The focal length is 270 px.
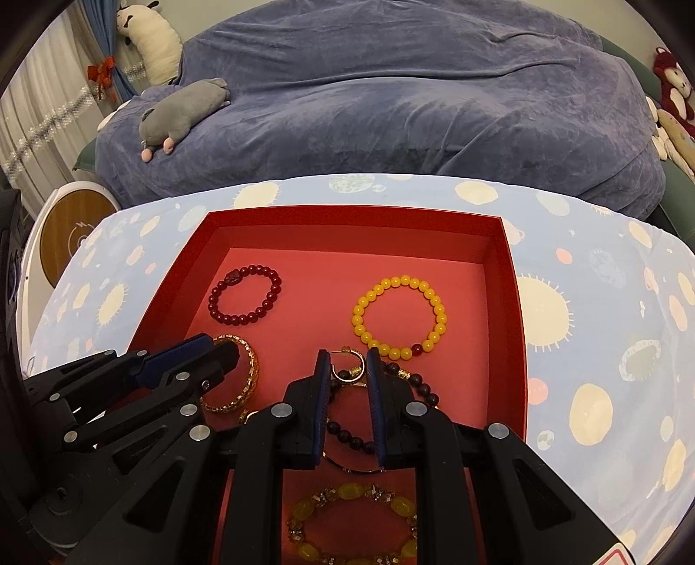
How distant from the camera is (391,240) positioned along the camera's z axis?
0.201m

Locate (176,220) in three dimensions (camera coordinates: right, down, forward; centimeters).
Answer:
(-24.2, -10.1, 31.2)

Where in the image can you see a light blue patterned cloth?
(600, 330)

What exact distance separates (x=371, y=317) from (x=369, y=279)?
3.3 centimetres

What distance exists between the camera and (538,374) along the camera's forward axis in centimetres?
14.2

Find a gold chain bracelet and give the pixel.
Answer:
[243, 378]

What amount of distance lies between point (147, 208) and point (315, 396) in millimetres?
485

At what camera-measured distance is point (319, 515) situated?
0.115 m

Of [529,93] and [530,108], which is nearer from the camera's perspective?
[530,108]

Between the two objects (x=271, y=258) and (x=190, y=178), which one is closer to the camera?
(x=271, y=258)

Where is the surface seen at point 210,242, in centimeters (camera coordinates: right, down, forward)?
(-12.6, -4.5, 22.1)

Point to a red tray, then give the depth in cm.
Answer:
(348, 217), 19.3 cm

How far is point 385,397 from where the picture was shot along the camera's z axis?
8.4 centimetres

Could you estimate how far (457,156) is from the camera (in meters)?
0.578

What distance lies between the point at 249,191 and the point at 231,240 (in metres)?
0.108

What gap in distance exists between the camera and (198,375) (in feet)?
0.358

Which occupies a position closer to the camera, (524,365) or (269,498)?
(269,498)

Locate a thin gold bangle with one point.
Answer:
(352, 467)

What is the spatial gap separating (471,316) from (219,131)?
2.888ft

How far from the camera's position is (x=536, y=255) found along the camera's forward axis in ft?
0.640

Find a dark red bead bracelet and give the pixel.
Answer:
(244, 294)

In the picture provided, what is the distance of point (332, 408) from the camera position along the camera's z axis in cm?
15.4

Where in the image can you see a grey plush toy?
[183, 113]
